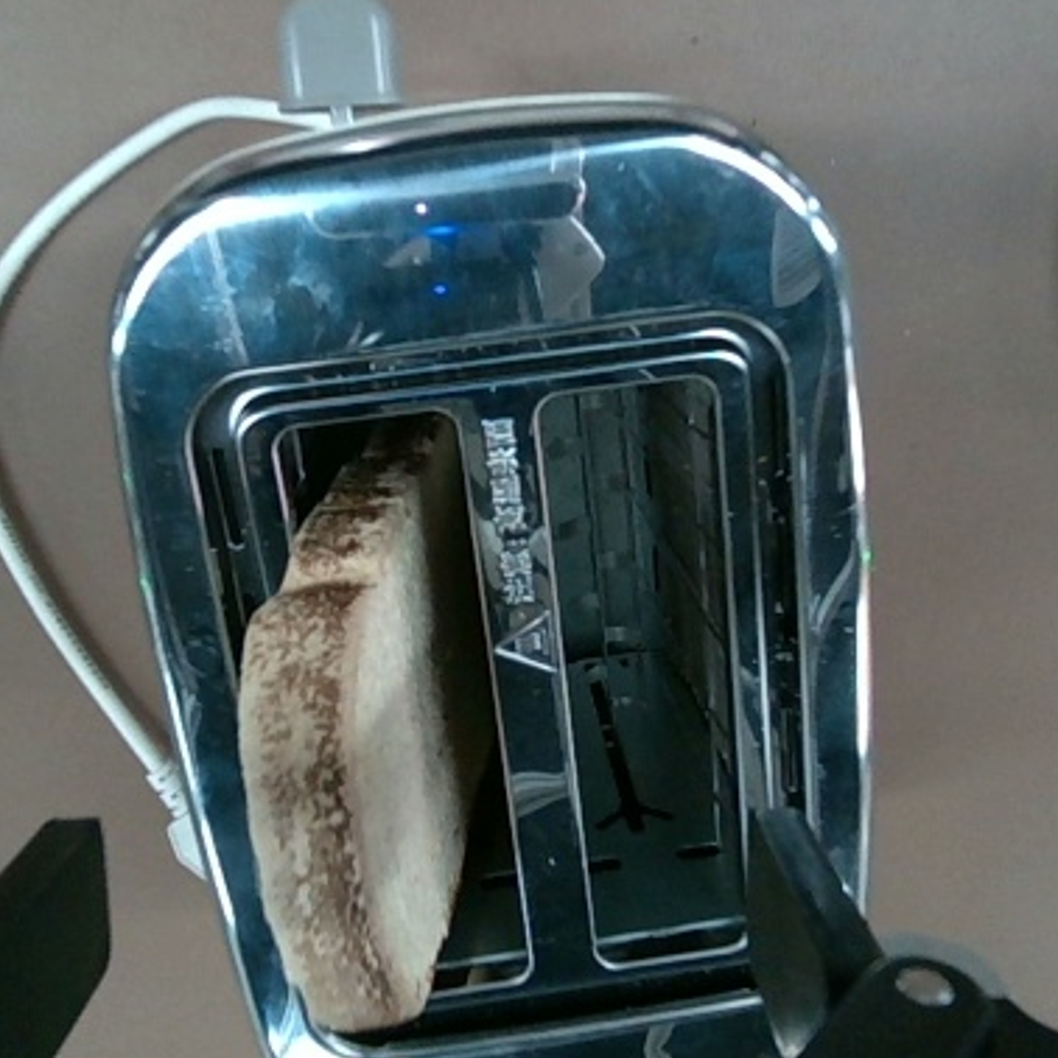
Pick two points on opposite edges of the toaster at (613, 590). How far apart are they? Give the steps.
Physical size ≈ 14.6 cm
Endpoints: (153, 620), (863, 575)
Size in pixels = √((863 − 153)² + (620 − 575)²) = 711 px
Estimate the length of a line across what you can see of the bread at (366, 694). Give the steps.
Physical size ≈ 11.6 cm
Endpoints: (366, 452), (366, 1028)
Size in pixels = 1028 − 452 = 576 px
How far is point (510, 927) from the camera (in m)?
0.249
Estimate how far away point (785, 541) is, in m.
0.223
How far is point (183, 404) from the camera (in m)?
0.206
